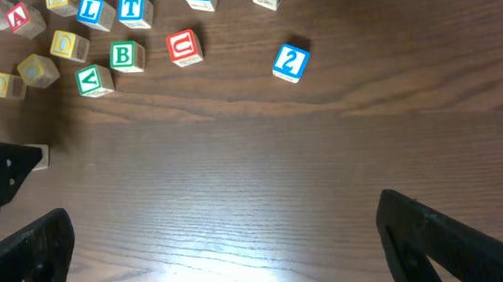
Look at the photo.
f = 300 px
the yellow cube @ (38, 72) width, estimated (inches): 1.6
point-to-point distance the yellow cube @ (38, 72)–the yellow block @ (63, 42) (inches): 1.9
